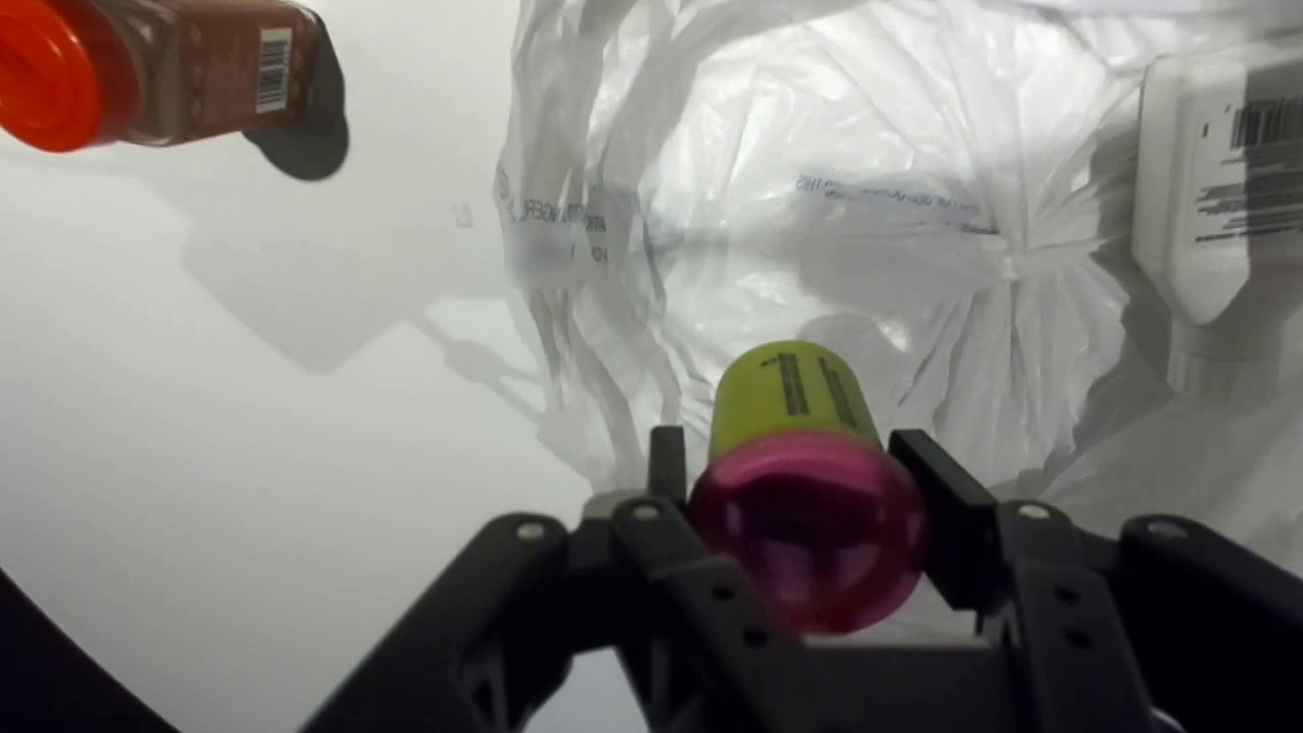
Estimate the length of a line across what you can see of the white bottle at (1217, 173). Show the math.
Actual size ≈ 11.7 cm
Edge pixels: (1217, 52), (1217, 398)
Size in the image = 398 - 52 = 346 px
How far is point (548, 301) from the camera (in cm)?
32.4
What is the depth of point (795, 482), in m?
0.140
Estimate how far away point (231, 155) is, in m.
0.327
